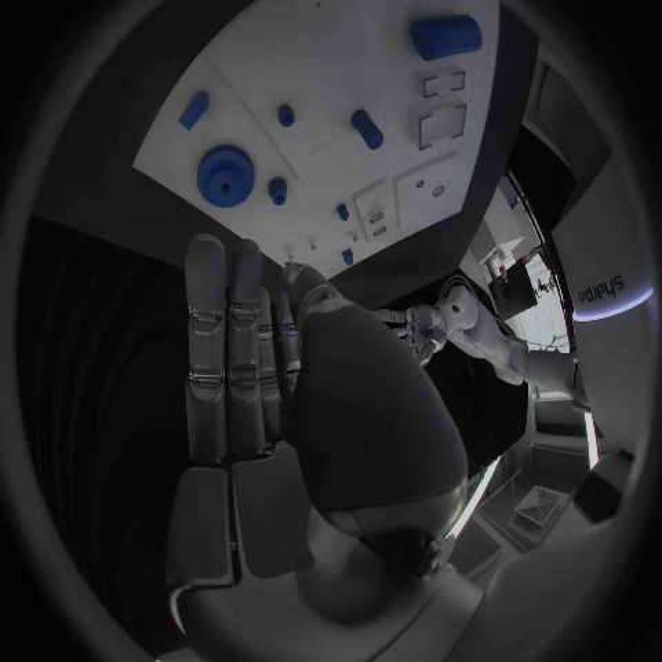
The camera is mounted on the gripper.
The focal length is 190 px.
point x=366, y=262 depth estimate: 41.9 centimeters
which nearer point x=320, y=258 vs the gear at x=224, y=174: the gear at x=224, y=174
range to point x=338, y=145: 15.7 centimeters
